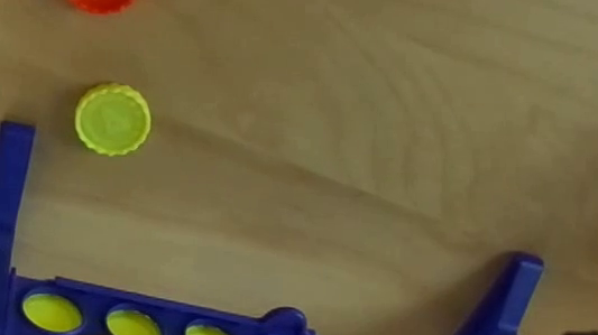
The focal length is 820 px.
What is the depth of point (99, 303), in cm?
34.6
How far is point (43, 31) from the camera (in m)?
0.328
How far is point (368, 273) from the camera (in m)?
0.426
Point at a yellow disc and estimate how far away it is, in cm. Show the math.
Pixel: (112, 111)
Edges: (75, 119), (150, 119)
Apparent span = 150 - 75 = 75 px
Physical span ≈ 3.2 cm
Depth = focal length · physical span / apparent span = 820 · 3.2 / 75 = 35.0 cm
